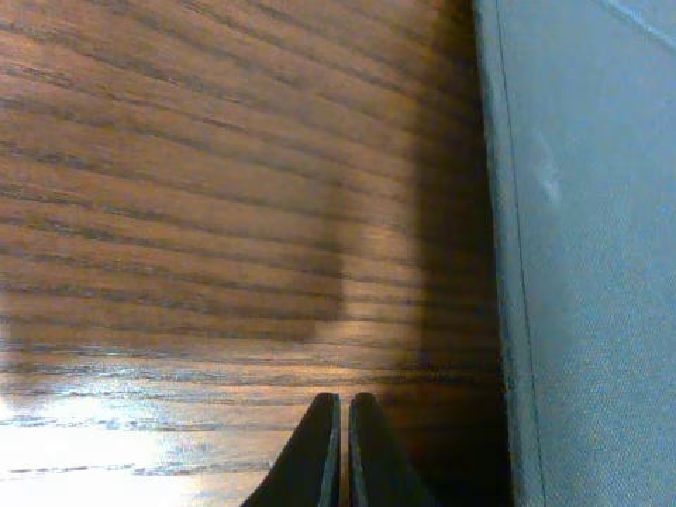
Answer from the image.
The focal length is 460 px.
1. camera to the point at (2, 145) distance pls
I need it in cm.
7.3 cm
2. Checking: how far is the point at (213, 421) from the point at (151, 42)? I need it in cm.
8.0 cm
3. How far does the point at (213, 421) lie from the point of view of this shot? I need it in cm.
10.5 cm
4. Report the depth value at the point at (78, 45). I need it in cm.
7.5 cm
